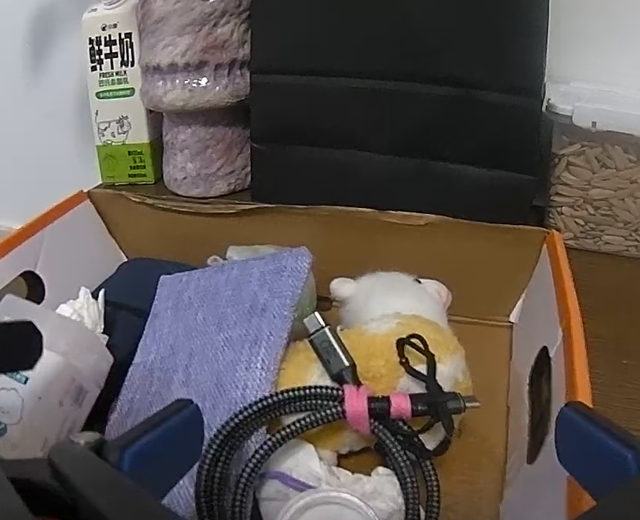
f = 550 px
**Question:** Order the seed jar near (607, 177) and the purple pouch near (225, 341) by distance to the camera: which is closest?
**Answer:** The purple pouch, it seems.

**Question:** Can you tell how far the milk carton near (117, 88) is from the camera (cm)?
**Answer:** It's roughly 56.3 centimetres from the lens.

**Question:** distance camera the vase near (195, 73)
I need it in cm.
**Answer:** Somewhere near 48.9 centimetres.

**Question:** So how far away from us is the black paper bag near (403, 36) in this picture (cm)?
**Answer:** Maybe 41.0 centimetres.

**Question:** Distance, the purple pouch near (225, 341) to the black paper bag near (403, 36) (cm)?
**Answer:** Somewhere around 28.9 centimetres.

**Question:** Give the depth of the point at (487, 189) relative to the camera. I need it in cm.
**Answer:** About 42.9 centimetres from the camera.

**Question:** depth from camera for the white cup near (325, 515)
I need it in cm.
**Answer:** Somewhere near 19.1 centimetres.

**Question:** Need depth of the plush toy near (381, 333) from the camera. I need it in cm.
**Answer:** Maybe 23.8 centimetres.

